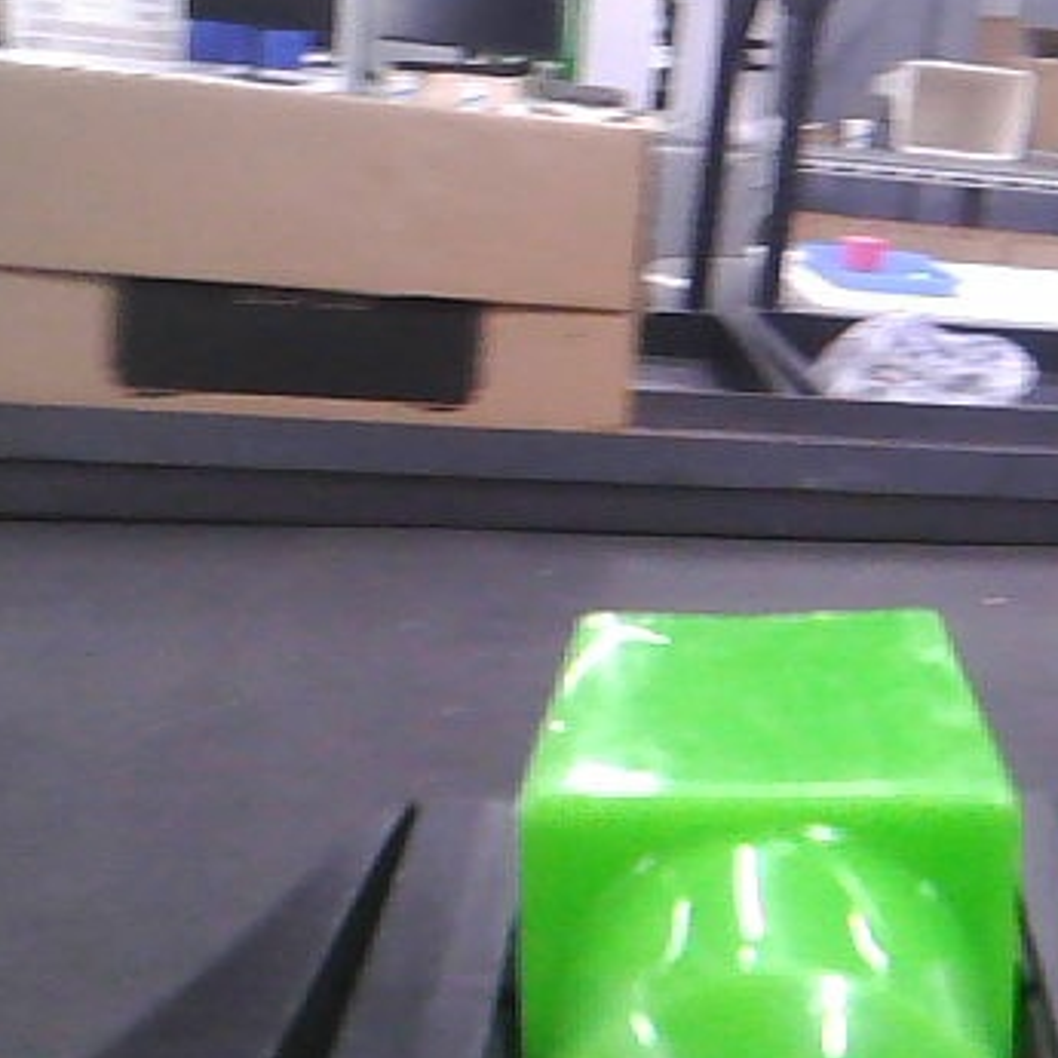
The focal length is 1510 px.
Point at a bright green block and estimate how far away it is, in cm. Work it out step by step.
Position in the image: (768, 808)
Opposite edges: (522, 939), (1016, 939)
Apparent span = 1016 - 522 = 494 px
Physical span ~ 3.1 cm
Distance from the camera = focal length * physical span / apparent span = 1510 * 3.1 / 494 = 9.5 cm
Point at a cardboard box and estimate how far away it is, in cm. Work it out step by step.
Position in the image: (7, 335)
Opposite edges: (272, 415), (280, 296)
Apparent span = sqrt((280 - 272)**2 + (415 - 296)**2) = 119 px
Physical span ~ 7.6 cm
Distance from the camera = focal length * physical span / apparent span = 1510 * 7.6 / 119 = 96.4 cm
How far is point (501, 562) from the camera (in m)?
0.986
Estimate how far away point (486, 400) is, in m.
0.999
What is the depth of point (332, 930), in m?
0.097
